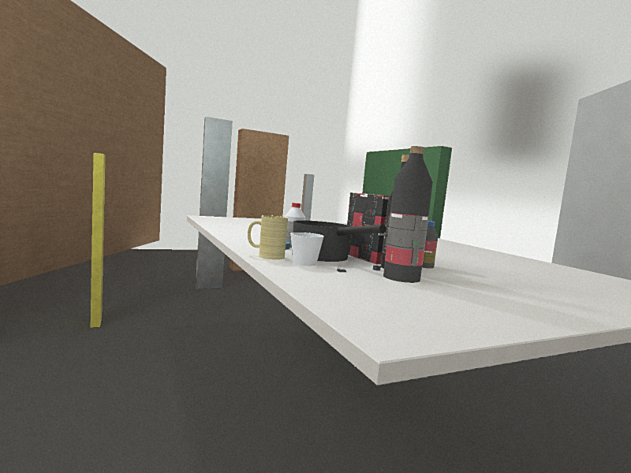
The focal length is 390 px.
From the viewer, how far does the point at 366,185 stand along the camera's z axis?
9.202 ft

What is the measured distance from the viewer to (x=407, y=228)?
0.876 metres

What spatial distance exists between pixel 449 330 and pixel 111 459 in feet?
4.417

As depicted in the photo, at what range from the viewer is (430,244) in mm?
1087

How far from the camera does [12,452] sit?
4.389 feet

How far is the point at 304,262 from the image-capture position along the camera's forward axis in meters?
0.974

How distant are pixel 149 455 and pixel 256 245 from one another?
3.068 ft

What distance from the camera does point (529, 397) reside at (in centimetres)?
205.4

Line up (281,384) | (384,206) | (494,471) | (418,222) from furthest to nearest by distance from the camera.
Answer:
1. (281,384)
2. (494,471)
3. (384,206)
4. (418,222)

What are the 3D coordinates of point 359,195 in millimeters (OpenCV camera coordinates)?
(130, -123, 1154)

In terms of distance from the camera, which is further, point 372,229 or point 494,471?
point 494,471

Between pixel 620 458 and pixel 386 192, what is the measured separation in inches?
68.85

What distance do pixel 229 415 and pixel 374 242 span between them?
1085 mm

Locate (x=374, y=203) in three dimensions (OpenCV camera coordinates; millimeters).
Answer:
(166, -92, 1094)

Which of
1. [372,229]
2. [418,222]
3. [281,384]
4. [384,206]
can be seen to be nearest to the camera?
[418,222]

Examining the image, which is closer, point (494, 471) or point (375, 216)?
point (375, 216)

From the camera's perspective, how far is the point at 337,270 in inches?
37.31

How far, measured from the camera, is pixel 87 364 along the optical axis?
6.505ft

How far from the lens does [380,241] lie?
108.0cm

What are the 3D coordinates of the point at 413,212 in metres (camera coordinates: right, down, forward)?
(0.220, -0.054, 0.870)

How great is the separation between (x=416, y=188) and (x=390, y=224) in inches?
4.17

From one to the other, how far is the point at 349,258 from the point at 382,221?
0.154m

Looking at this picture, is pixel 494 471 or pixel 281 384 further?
pixel 281 384
